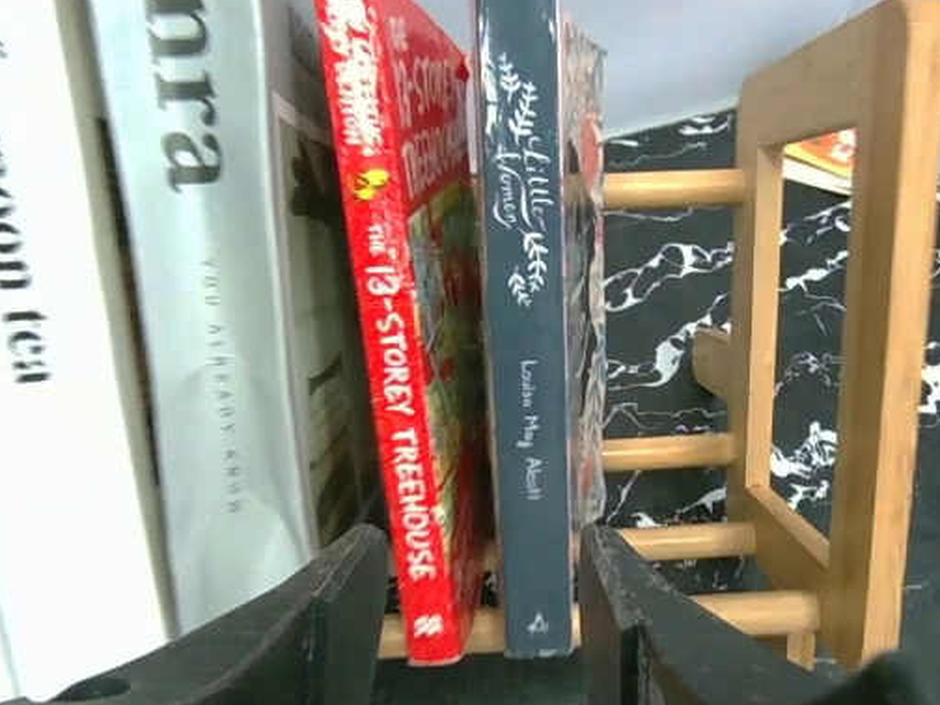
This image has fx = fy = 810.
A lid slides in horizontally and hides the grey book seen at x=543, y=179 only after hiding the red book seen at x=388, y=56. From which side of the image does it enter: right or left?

Left.

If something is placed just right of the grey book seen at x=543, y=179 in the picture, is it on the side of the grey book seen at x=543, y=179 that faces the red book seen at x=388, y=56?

No.

